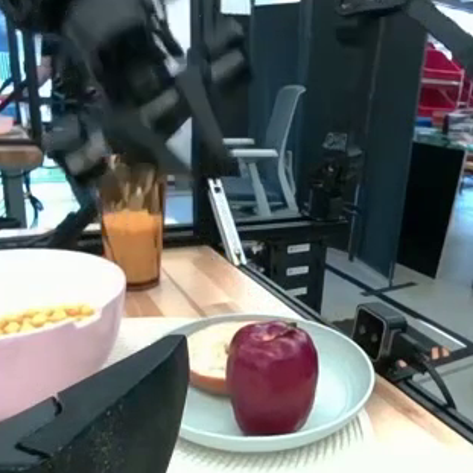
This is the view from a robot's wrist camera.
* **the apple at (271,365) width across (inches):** 2.4
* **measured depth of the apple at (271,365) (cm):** 32.4
